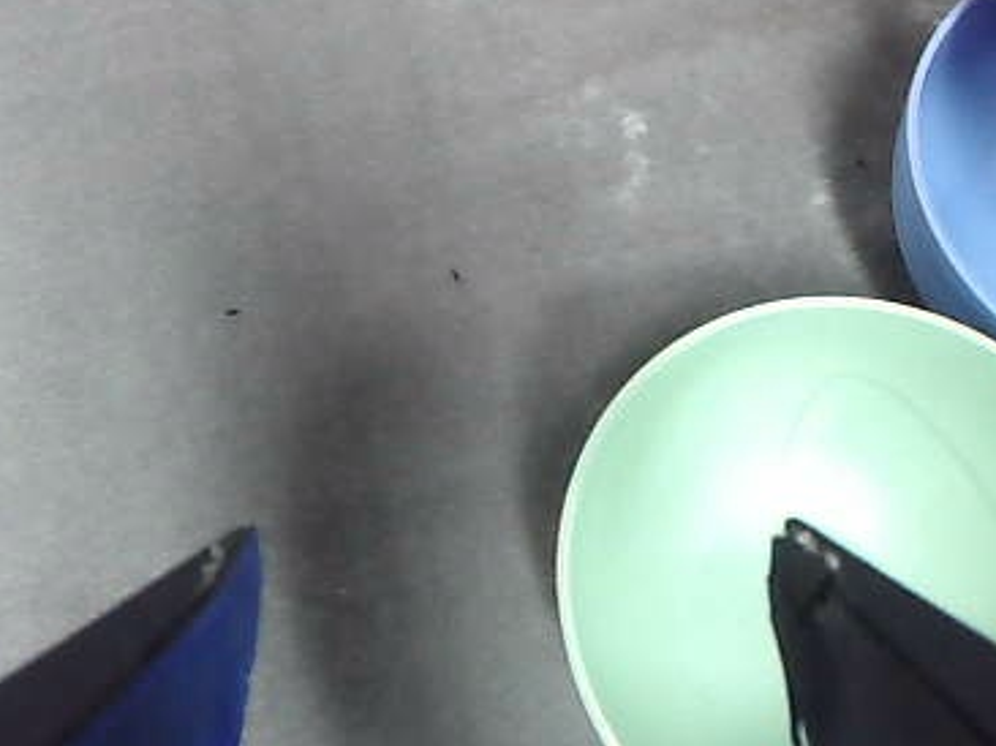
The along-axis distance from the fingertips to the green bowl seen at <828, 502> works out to 214 mm.
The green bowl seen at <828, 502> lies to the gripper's right.
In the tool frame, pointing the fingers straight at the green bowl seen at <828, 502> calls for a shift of 93 mm to the right and 112 mm down.
